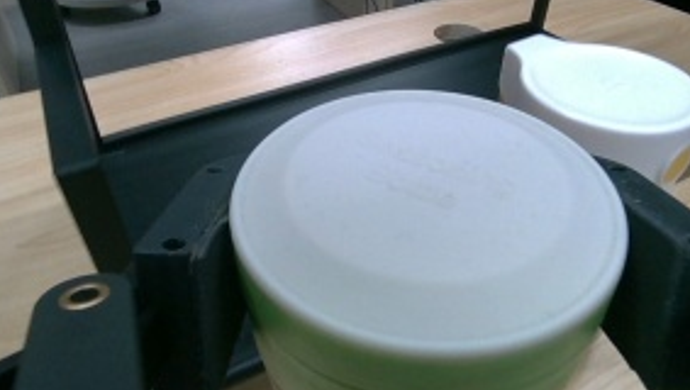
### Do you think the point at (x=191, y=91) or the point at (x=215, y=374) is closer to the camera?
The point at (x=215, y=374) is in front.

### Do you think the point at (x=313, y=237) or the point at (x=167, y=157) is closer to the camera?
The point at (x=313, y=237) is in front.

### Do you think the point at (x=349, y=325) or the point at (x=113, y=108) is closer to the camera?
The point at (x=349, y=325) is in front.

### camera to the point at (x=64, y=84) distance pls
Estimated at 172 mm.

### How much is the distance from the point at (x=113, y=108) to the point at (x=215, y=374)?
About 397 mm, straight-line.

